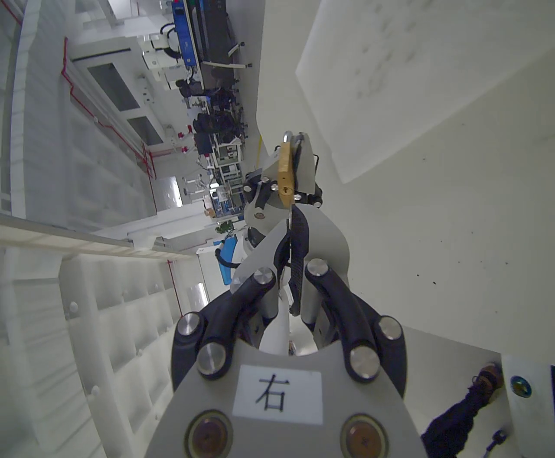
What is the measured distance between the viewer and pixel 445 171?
16.9cm

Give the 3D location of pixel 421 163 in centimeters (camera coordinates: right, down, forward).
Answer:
(12.9, -4.7, 18.7)

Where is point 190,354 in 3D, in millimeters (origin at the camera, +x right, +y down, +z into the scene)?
(-28, 44, 63)

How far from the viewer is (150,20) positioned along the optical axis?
139.52 inches

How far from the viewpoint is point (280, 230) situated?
115 mm

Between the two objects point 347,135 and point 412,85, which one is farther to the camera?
point 347,135

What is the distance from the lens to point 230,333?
0.216ft

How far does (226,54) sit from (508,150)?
3.622 meters

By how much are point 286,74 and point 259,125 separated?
27.5 cm

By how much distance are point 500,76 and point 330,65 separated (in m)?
0.187

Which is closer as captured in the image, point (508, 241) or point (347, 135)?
point (508, 241)

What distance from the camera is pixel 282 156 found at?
0.536 ft

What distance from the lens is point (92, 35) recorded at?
132.60 inches

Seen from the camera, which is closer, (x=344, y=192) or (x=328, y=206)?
(x=344, y=192)

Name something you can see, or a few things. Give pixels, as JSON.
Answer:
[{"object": "key", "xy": [290, 216]}]

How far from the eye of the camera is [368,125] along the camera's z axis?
229 mm

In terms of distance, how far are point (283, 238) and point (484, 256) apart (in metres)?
0.171

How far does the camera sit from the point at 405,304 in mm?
268
